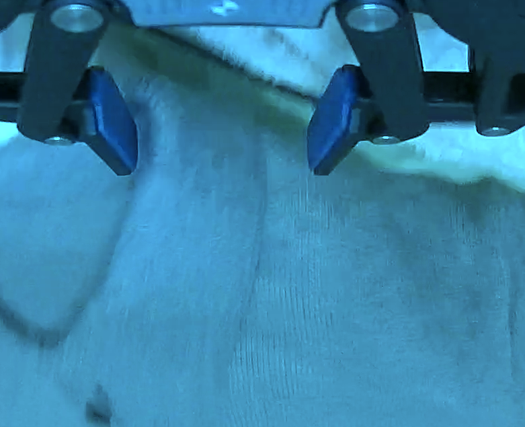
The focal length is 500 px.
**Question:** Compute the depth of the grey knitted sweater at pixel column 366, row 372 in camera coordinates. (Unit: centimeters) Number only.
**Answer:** 25.5

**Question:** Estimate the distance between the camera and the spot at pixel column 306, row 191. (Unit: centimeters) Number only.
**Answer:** 24.3

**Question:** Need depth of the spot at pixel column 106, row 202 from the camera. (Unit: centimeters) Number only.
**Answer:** 27.1

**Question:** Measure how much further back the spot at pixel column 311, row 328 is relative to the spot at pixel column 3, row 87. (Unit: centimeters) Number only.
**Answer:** 16.7

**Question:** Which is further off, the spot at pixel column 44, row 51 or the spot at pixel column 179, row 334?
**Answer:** spot at pixel column 179, row 334

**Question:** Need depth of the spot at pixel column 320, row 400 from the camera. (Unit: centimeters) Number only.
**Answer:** 26.5

